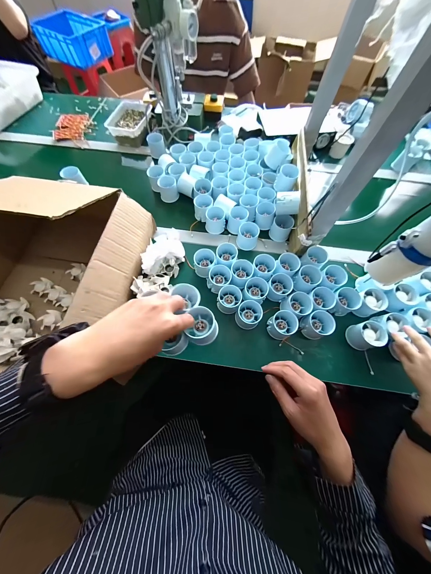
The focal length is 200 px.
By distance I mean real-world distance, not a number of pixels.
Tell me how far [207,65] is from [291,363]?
129.3 centimetres

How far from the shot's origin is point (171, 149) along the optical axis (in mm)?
646

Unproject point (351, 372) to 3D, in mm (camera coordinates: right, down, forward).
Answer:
(294, 185, 426)

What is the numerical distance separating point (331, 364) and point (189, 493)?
395 millimetres

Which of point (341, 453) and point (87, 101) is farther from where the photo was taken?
point (87, 101)

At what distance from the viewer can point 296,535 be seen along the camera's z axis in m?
0.436

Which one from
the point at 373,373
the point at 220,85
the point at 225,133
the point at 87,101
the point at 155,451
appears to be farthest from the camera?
the point at 220,85

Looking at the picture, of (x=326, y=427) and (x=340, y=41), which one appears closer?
(x=326, y=427)

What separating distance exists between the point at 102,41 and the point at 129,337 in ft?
9.116

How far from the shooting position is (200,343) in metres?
0.339

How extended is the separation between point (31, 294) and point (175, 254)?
0.345 metres

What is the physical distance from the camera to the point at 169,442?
18.48 inches

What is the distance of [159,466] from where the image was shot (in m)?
0.433

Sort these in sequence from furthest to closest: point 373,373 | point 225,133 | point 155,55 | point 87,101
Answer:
point 87,101 > point 225,133 > point 155,55 > point 373,373

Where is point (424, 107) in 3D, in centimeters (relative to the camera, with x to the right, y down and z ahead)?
(24.6, -21.2, 23.3)

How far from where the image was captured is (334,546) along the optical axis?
0.298 metres

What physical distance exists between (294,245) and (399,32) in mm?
349

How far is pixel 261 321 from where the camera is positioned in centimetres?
46.1

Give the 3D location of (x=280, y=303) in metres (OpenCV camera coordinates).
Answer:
(0.155, 0.038, 0.471)

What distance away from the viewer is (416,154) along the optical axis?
0.644 meters

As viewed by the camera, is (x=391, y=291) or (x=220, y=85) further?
(x=220, y=85)

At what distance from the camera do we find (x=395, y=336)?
380mm

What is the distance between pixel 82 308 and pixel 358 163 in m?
0.521
